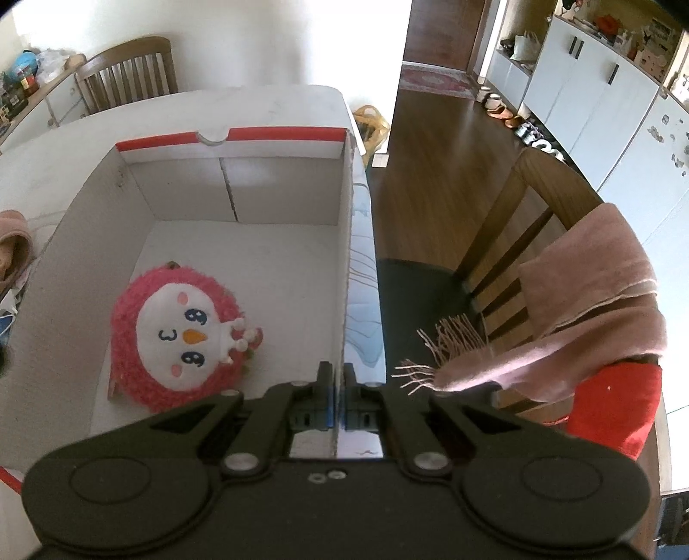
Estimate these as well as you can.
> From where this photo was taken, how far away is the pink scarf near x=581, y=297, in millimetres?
325 millimetres or so.
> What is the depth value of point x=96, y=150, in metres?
It's roughly 0.370 metres from the lens.
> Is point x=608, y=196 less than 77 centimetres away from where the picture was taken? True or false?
False.
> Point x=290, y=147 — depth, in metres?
About 0.221 metres from the camera.
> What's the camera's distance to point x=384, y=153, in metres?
Approximately 1.455 metres.
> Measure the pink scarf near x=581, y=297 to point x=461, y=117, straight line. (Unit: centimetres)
It's about 196.2 centimetres.
